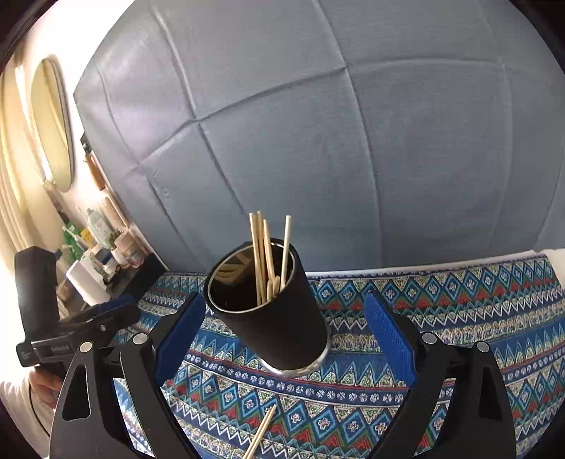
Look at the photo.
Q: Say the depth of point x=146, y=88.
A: ~243 millimeters
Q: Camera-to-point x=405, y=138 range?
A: ~202 millimeters
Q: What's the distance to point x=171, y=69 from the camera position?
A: ~217 millimeters
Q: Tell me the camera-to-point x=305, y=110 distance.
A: ~220 millimeters
